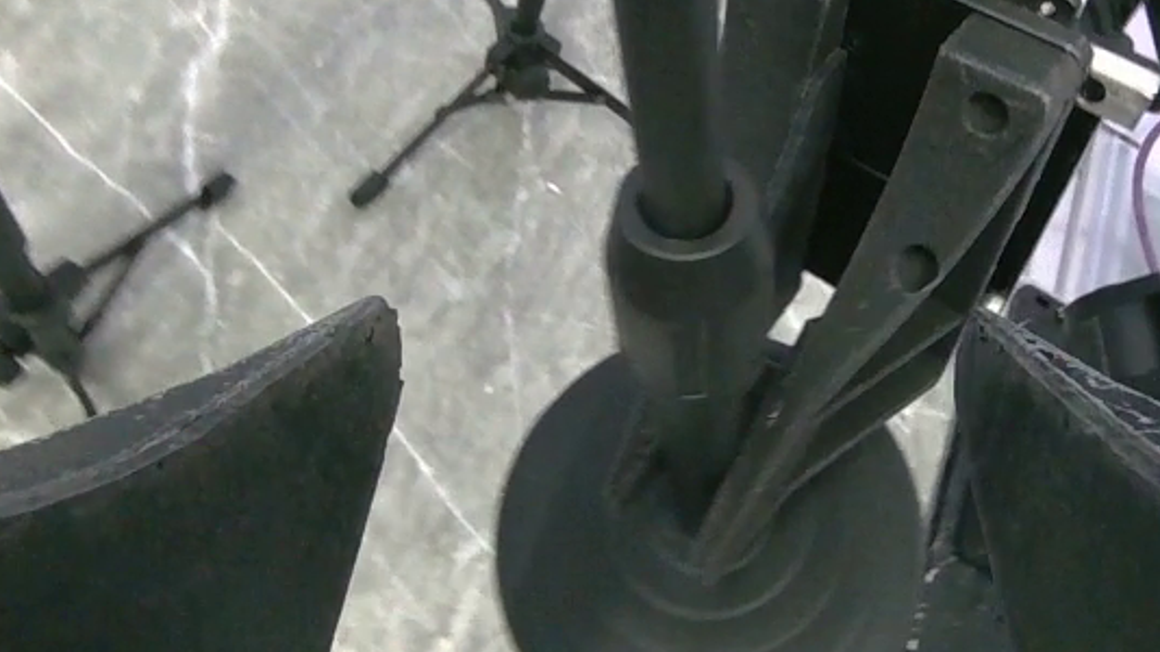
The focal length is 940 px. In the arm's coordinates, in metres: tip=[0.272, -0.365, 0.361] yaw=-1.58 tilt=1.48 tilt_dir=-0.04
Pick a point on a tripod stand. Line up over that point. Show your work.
Tripod stand: pixel (24, 320)
Spot straight below the gripper: (678, 322)
Offset right in the image ~ -0.182 m
Offset up in the image ~ 0.093 m
Image right, in the arm's axes = (cos(yaw), sin(yaw)) = (cos(-1.58), sin(-1.58)) = (-0.009, -1.000)
Image up, in the arm's axes = (-sin(yaw), cos(yaw)) = (1.000, -0.009)
Move = offset right * image right + offset up * image up = -0.182 * (-0.009, -1.000) + 0.093 * (1.000, -0.009) = (0.095, 0.181) m
New position = tip + move = (0.272, -0.365) + (0.095, 0.181) = (0.367, -0.184) m
Distance to move = sqrt(0.095**2 + 0.181**2) = 0.204 m
Lined up before moving (within 0.02 m)? 0.204 >= 0.02, so no
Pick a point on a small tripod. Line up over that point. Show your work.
Small tripod: pixel (524, 59)
Spot straight below the gripper: (678, 322)
Offset right in the image ~ -0.010 m
Offset up in the image ~ 0.290 m
Image right, in the arm's axes = (cos(yaw), sin(yaw)) = (cos(-1.58), sin(-1.58)) = (-0.009, -1.000)
Image up, in the arm's axes = (-sin(yaw), cos(yaw)) = (1.000, -0.009)
Move = offset right * image right + offset up * image up = -0.010 * (-0.009, -1.000) + 0.290 * (1.000, -0.009) = (0.290, 0.007) m
New position = tip + move = (0.272, -0.365) + (0.290, 0.007) = (0.562, -0.358) m
Distance to move = sqrt(0.290**2 + 0.007**2) = 0.290 m
Lined up before moving (within 0.02 m)? 0.290 >= 0.02, so no
